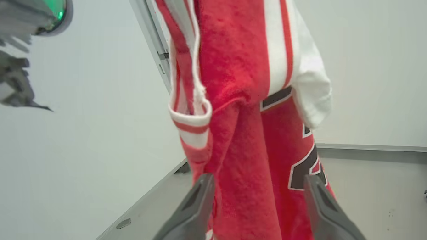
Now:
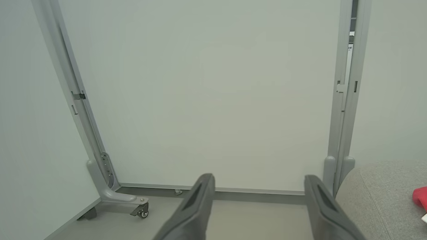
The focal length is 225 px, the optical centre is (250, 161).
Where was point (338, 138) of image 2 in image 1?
out of view
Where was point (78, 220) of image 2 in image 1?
[175, 173]
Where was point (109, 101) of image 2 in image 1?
hidden
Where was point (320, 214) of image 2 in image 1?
on the gripper
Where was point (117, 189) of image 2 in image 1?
hidden
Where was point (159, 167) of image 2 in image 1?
hidden
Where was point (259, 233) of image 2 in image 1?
[350, 192]
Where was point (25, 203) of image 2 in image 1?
[133, 158]
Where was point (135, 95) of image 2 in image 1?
hidden
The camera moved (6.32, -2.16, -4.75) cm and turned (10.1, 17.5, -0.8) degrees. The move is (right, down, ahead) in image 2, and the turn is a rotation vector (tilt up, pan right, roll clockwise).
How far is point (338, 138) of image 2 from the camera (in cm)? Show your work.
Match in image 1: out of view, so can't triangulate
Estimated depth ≈ 81.0 cm
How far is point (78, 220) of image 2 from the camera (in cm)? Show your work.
Match in image 1: (175, 173)
Lens distortion: small
Corrected for the turn = (175, 173) rotated by (-10.1, -17.5, 0.8) degrees = (83, 218)
Disparity in x = 83 - 78 = 5 px, too small to triangulate
Estimated depth ≈ 96.9 cm
